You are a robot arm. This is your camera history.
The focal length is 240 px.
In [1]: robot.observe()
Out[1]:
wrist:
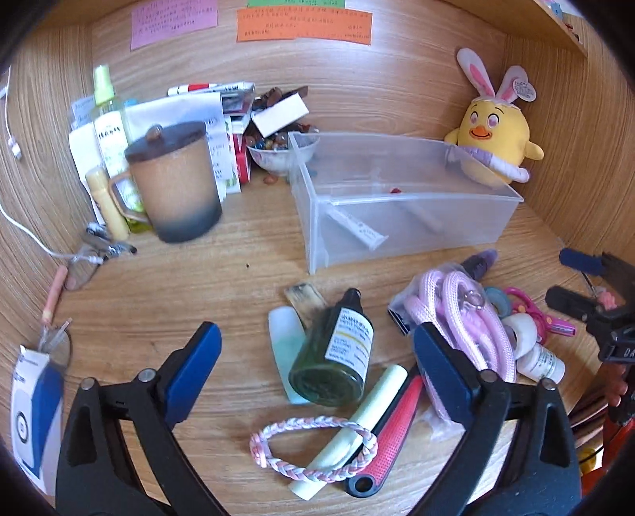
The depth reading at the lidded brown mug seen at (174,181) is 19 cm.
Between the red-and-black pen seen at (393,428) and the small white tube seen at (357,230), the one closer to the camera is the red-and-black pen.
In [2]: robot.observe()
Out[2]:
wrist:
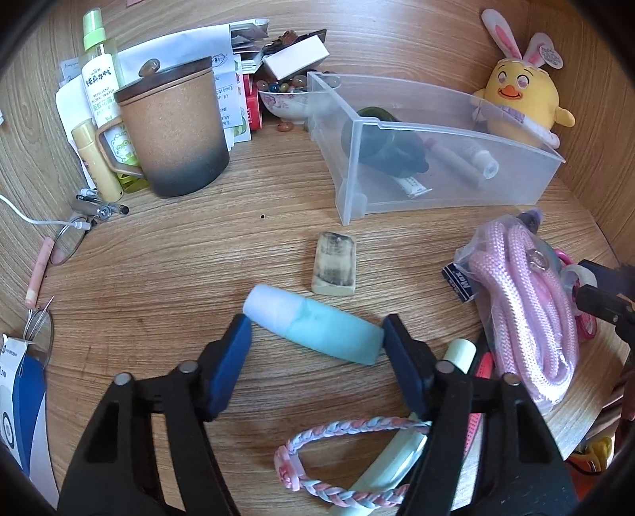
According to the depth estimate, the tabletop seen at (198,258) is 15 cm from the camera.
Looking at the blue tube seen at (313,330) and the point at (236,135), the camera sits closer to the blue tube seen at (313,330).
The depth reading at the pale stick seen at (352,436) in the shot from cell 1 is 11 cm.
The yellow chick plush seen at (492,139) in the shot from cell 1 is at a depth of 30 cm.
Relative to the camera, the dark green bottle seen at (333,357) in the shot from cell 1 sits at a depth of 11 cm.
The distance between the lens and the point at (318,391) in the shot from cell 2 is 11 cm.
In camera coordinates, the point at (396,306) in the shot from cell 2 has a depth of 13 cm.
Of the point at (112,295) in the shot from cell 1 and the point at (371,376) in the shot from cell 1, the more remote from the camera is the point at (112,295) in the shot from cell 1.
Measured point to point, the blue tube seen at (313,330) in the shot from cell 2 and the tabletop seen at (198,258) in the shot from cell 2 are 10 cm apart.
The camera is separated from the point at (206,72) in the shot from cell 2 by 14 cm.
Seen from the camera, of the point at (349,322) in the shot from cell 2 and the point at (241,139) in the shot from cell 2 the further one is the point at (241,139) in the shot from cell 2.
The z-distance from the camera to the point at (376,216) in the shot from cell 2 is 18 cm.
